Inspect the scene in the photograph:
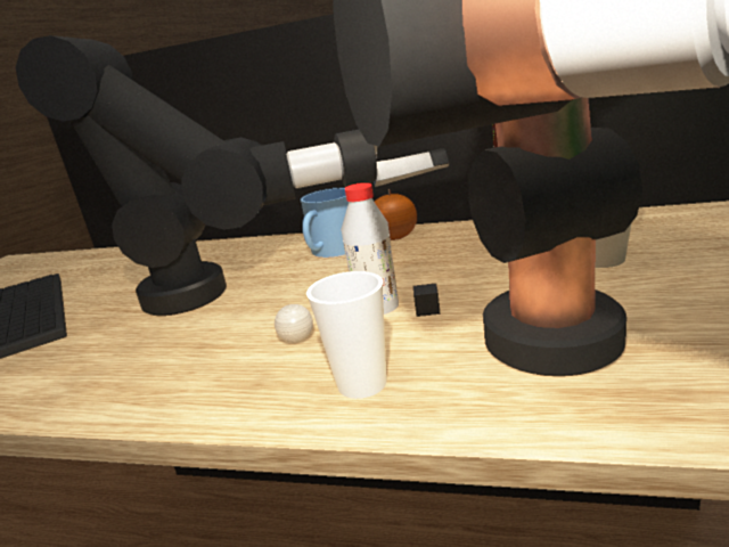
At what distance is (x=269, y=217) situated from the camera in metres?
1.268

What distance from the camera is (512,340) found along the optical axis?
17.74 inches

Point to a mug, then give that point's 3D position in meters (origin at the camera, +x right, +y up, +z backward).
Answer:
(325, 221), at (-0.061, 0.080, -0.802)

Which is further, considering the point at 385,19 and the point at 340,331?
the point at 340,331

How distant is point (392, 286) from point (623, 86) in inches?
16.51

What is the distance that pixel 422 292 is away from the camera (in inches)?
22.87

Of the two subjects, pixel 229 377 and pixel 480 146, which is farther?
pixel 480 146

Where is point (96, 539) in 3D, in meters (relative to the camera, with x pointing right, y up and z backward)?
(-0.786, -0.779, -1.519)

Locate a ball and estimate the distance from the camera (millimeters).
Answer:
(293, 323), 549 millimeters

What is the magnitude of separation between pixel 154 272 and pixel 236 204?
19.7cm

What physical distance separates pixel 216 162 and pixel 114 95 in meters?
0.158

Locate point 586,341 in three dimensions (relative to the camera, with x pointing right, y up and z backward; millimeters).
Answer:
(183, -56, -429)

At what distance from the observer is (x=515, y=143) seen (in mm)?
414

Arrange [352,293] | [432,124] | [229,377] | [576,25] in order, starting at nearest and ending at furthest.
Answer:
[576,25] < [432,124] < [352,293] < [229,377]

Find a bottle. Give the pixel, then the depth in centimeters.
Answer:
[369, 242], 57.2 centimeters

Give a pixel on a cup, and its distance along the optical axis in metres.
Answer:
(352,331), 0.426 metres

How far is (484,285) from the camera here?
25.12 inches

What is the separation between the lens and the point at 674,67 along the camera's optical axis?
0.584 feet

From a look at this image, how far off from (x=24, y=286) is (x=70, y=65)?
44.7cm

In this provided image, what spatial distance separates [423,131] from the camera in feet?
0.851

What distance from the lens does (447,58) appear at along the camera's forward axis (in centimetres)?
22.5
